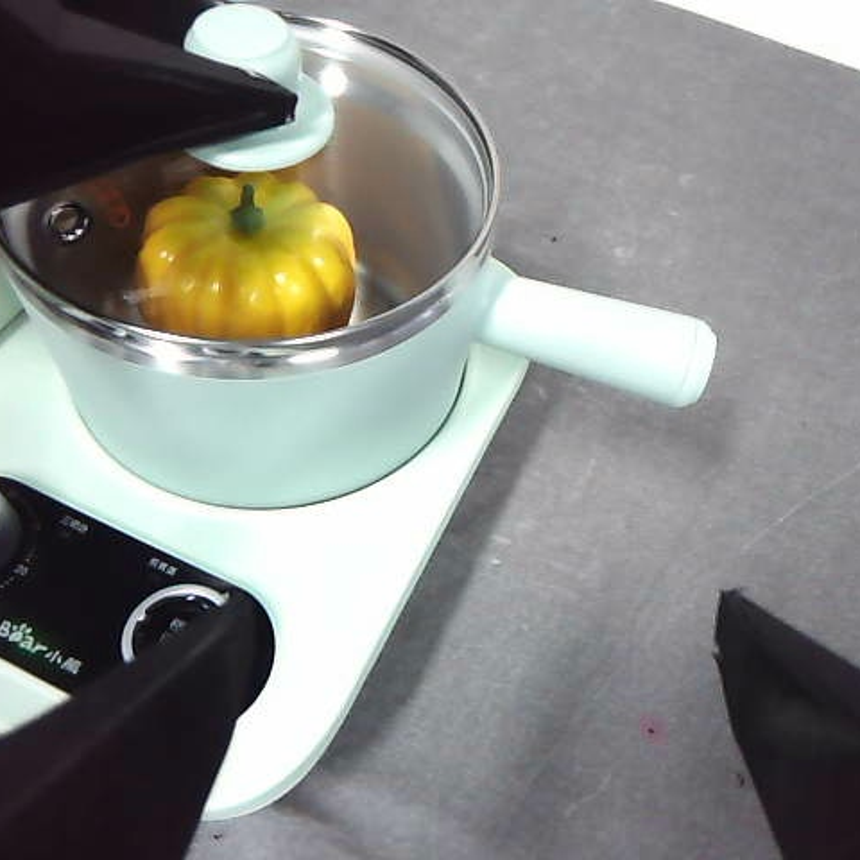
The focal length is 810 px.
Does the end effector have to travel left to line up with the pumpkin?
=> Yes.
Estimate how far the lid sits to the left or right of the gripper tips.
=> Close to 0.028 m to the left.
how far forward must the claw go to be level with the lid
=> Roughly 0.208 m ahead of the tips.
